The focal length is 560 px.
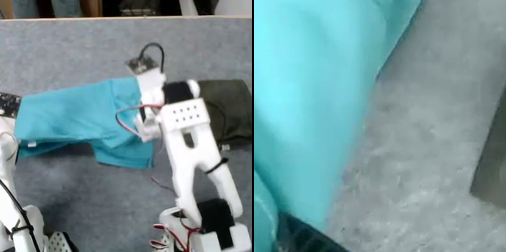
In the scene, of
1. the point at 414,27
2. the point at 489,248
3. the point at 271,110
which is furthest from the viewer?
the point at 489,248

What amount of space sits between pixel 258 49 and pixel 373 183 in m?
0.078

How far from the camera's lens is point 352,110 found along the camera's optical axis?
6.65 inches

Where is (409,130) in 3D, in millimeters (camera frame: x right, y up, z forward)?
(11, -2, 211)

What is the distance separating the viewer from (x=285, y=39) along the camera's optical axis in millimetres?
160

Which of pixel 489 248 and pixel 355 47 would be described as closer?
pixel 355 47

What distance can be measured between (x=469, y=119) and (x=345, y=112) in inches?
2.40

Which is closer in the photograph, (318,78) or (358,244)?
(318,78)

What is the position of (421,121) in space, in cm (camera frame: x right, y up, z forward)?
(1.5, 0.1, 21.0)

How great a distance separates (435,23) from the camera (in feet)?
0.656

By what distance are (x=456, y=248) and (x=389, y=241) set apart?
0.027 metres

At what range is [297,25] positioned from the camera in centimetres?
16.1

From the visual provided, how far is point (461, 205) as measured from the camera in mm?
223

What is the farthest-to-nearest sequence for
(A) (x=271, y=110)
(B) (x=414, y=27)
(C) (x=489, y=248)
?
1. (C) (x=489, y=248)
2. (B) (x=414, y=27)
3. (A) (x=271, y=110)

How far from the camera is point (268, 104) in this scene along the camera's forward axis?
0.159m

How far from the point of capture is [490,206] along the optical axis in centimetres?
22.5

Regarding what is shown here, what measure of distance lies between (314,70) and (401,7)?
4.4 centimetres

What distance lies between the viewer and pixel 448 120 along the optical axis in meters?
0.211

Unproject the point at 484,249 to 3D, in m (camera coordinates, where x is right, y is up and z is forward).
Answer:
(0.041, -0.049, 0.231)

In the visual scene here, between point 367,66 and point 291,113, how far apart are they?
1.06 inches

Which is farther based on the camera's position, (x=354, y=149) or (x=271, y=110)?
(x=354, y=149)

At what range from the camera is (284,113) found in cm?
15.9

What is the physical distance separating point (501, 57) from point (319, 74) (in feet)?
0.243
